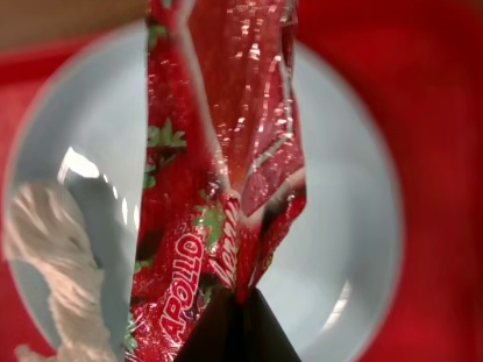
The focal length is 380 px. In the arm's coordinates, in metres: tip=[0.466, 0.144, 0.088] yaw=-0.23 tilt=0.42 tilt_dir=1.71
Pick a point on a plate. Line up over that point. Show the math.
Plate: at (327, 285)
Where the gripper would land: (267, 231)
Offset right in the picture ≈ 0.029 m
Offset up in the picture ≈ -0.023 m
Picture right, in the arm's axes = (cos(yaw), sin(yaw)) = (cos(-0.23), sin(-0.23)) = (0.974, -0.228)
Picture up, in the arm's axes = (-sin(yaw), cos(yaw)) = (0.228, 0.974)
Move = offset right · picture right + offset up · picture up = 0.029 · (0.974, -0.228) + (-0.023) · (0.228, 0.974) = (0.023, -0.029) m
Target = tip + move = (0.466, 0.144) + (0.023, -0.029) = (0.489, 0.115) m
Distance to move = √(0.023² + (-0.029)²) = 0.037 m
Lined up before moving (within 0.02 m)? 0.037 ≥ 0.02, so no
